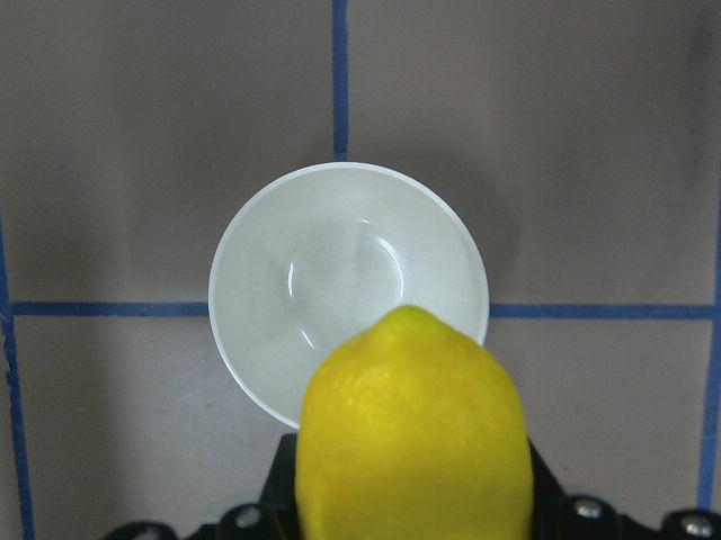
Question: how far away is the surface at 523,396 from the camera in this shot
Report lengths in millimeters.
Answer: It's about 355 mm away.

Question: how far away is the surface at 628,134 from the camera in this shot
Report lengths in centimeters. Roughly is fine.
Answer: Its depth is about 33 cm.

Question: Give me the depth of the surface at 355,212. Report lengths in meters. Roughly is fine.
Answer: Somewhere near 0.33 m.

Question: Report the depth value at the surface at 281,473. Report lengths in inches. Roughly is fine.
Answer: Looks like 5 in.

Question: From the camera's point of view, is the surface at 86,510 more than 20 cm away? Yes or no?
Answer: yes

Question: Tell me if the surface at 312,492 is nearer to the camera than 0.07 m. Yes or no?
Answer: no

